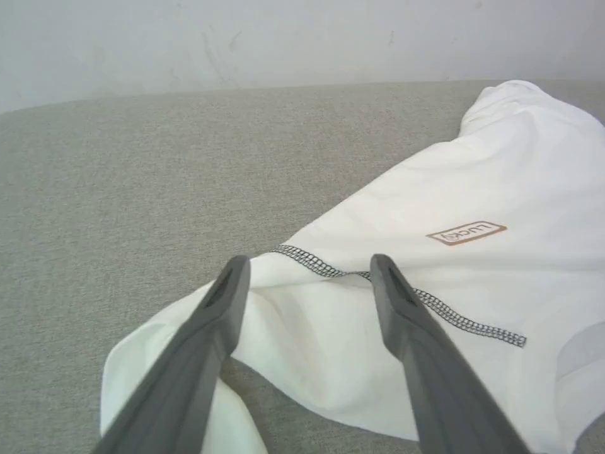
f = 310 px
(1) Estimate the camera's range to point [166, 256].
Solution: Approximately 203 mm
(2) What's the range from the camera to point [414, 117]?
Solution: Approximately 298 mm
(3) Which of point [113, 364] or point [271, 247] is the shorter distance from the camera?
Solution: Point [113, 364]
